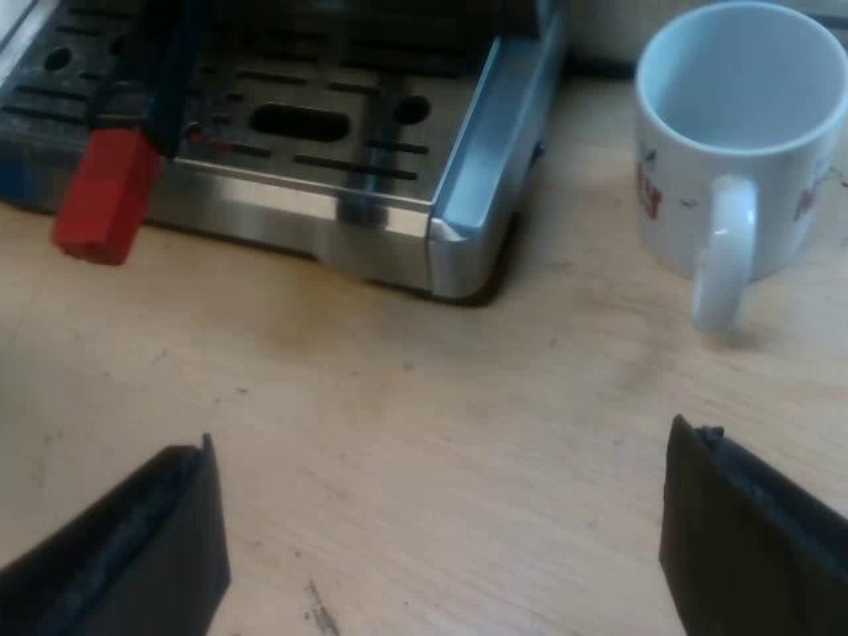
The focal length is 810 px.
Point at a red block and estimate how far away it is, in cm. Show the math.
Pixel: (101, 215)
Edge pixels: (83, 257), (136, 129)
Apparent span = √((136 - 83)² + (257 - 129)²) = 139 px
Actual span ≈ 4.9 cm
Depth = focal length × actual span / apparent span = 810 × 4.9 / 139 = 28.6 cm
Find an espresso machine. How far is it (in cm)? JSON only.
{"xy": [361, 135], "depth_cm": 39.8}
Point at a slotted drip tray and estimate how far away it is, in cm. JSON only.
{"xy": [325, 102], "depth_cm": 41.4}
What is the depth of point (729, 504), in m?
0.09
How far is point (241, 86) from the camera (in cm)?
43.2
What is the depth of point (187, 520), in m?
0.10
